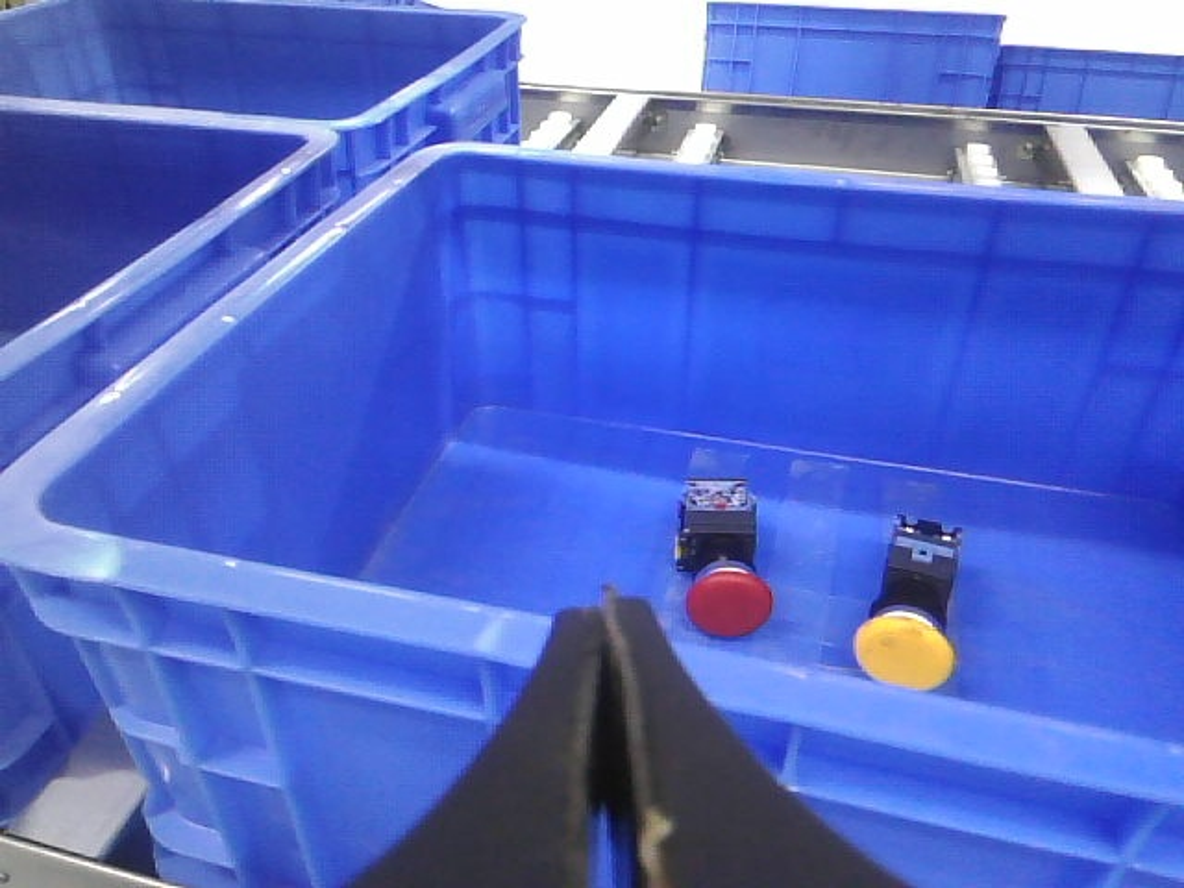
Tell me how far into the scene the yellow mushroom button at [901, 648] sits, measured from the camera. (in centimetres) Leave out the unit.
35.4
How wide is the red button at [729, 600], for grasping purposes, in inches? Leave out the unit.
1.4
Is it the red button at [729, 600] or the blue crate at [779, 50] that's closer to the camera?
red button
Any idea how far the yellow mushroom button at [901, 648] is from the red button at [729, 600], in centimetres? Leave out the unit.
6.9
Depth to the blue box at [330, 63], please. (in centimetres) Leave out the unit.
73.9
